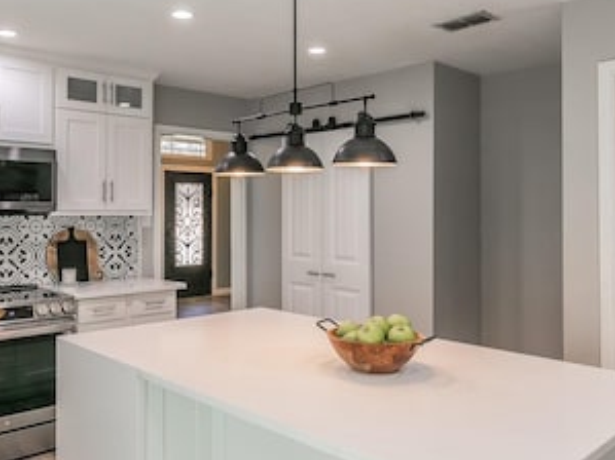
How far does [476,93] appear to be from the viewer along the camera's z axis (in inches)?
188

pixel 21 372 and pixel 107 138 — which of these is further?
pixel 107 138

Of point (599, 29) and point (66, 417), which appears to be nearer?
point (66, 417)

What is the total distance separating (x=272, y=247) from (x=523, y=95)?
7.69 ft

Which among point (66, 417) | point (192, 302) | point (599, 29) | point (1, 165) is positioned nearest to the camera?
point (66, 417)

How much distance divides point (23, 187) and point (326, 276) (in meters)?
2.33

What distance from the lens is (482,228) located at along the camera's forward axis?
4.85m

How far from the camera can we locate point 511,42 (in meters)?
3.81

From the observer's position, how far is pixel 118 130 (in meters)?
4.17

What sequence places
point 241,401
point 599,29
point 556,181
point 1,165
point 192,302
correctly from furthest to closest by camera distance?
1. point 192,302
2. point 556,181
3. point 1,165
4. point 599,29
5. point 241,401

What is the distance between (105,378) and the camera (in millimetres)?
2170

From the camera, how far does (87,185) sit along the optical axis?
13.2 ft

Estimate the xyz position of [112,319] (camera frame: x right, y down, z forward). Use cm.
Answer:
(-129, 58, 389)

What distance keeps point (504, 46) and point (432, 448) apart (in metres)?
3.18

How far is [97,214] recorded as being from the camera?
4109mm

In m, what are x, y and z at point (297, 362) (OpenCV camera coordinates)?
(-0.04, 0.45, 2.08)

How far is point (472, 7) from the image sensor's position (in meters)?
3.15

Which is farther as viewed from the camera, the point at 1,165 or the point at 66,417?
the point at 1,165

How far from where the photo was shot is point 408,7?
3.10m

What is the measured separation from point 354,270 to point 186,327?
2.20 metres

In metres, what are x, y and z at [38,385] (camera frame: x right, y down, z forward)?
(-1.62, 0.93, 3.53)

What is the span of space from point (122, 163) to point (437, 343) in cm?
273

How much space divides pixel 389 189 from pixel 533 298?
53.2 inches
